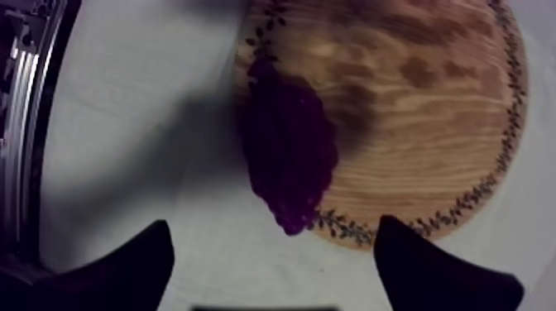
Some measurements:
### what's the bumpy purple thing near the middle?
it looks like a bunch of grapes.

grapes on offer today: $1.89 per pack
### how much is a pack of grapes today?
$1.89

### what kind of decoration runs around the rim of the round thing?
it has a dark border of little leaves and vines.

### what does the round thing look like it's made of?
wood, by the look of it

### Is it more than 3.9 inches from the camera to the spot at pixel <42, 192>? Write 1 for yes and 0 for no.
1

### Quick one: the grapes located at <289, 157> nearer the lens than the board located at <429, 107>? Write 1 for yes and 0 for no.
1

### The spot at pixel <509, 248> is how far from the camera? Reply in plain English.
The spot at pixel <509, 248> sits about 13.0 inches away.

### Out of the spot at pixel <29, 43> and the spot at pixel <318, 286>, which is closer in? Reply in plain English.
That's the spot at pixel <29, 43>.

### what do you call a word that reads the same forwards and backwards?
a palindrome

